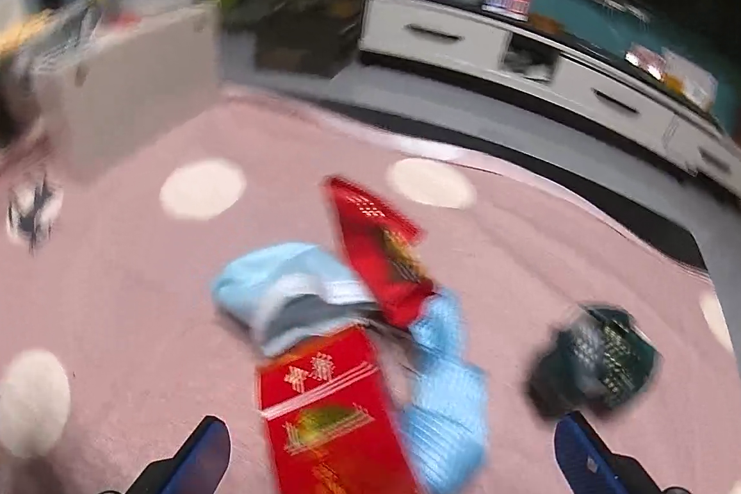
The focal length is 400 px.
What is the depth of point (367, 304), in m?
0.19
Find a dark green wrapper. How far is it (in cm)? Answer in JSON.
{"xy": [600, 364], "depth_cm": 17.8}
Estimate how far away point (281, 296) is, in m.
0.17
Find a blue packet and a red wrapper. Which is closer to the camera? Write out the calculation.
Blue packet: pixel (446, 396), depth: about 16.9 cm
Red wrapper: pixel (382, 242), depth: about 19.4 cm
Depths: 16.9 < 19.4
Closer to the camera: blue packet
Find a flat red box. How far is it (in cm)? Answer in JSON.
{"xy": [337, 435], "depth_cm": 14.4}
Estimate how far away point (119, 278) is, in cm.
21.0
